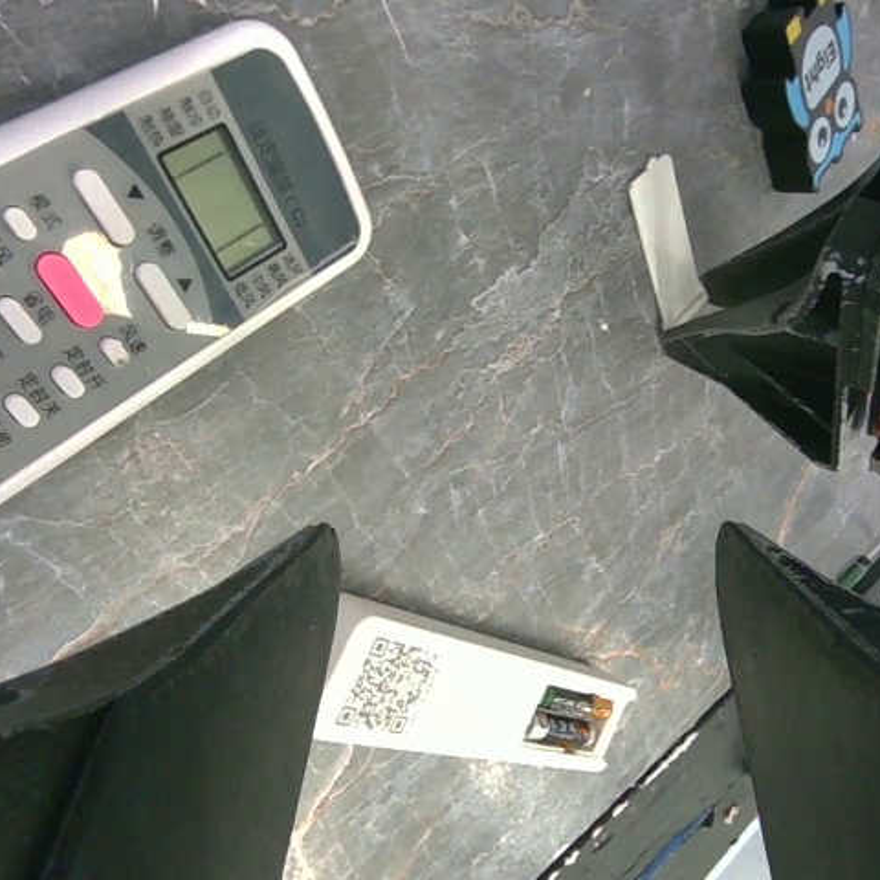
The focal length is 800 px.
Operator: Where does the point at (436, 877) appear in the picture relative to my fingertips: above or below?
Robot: The point at (436, 877) appears below the fingertips in the picture.
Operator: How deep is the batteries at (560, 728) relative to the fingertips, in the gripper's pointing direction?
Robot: 20 millimeters or so.
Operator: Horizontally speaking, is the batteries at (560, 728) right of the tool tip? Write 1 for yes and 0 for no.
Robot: 1
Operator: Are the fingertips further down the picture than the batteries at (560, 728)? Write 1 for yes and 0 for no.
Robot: 0.
